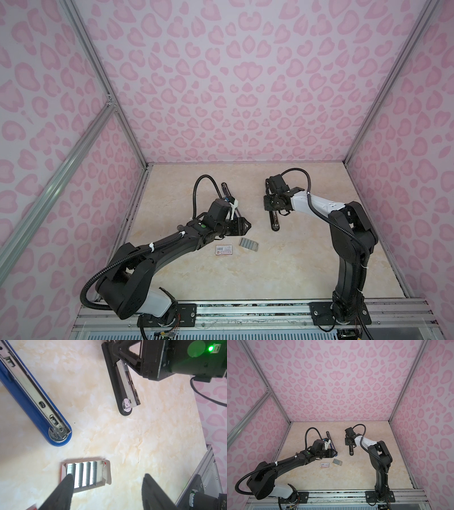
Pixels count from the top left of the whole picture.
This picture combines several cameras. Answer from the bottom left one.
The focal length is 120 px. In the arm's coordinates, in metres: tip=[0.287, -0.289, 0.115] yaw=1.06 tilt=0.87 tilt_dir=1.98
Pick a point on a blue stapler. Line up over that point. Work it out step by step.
Blue stapler: pixel (26, 387)
Spot straight below the gripper: (65, 461)
Offset right in the picture ≈ -0.059 m
Offset up in the picture ≈ 0.089 m
Picture right, in the arm's axes = (cos(yaw), sin(yaw)) = (cos(1.06), sin(1.06)) = (0.489, 0.872)
Picture up, in the arm's axes = (-sin(yaw), cos(yaw)) = (-0.872, 0.489)
Move = offset right * picture right + offset up * picture up = -0.059 * (0.489, 0.872) + 0.089 * (-0.872, 0.489) = (-0.106, -0.008) m
Goal = tip + move = (0.287, -0.289) + (-0.106, -0.008) = (0.181, -0.297) m
Length of the move = sqrt((-0.106)^2 + (-0.008)^2) = 0.106 m
Lined up before moving (within 0.02 m)? 0.106 >= 0.02, so no
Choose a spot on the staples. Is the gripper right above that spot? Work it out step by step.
Staples: pixel (82, 475)
Spot straight below the gripper: (65, 461)
Offset right in the picture ≈ 0.027 m
Offset up in the picture ≈ -0.024 m
Picture right, in the arm's axes = (cos(yaw), sin(yaw)) = (cos(1.06), sin(1.06)) = (0.489, 0.872)
Picture up, in the arm's axes = (-sin(yaw), cos(yaw)) = (-0.872, 0.489)
Move = offset right * picture right + offset up * picture up = 0.027 * (0.489, 0.872) + (-0.024) * (-0.872, 0.489) = (0.034, 0.012) m
Goal = tip + move = (0.287, -0.289) + (0.034, 0.012) = (0.321, -0.277) m
Length of the move = sqrt(0.034^2 + 0.012^2) = 0.036 m
Lined up (within 0.02 m)? 0.036 >= 0.02, so no
